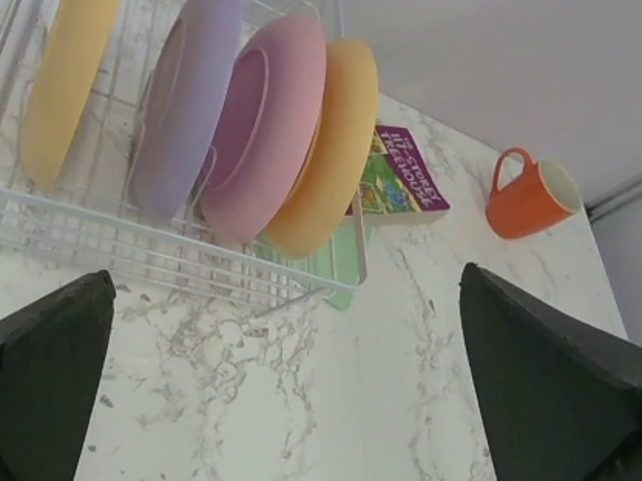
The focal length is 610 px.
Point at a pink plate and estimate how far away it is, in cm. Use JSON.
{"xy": [266, 130], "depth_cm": 42.3}
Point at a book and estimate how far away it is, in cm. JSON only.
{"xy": [398, 191], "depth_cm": 70.8}
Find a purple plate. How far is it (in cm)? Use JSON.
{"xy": [190, 82], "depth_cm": 38.8}
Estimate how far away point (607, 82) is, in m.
0.830
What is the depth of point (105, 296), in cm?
14.4
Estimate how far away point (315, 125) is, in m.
0.461
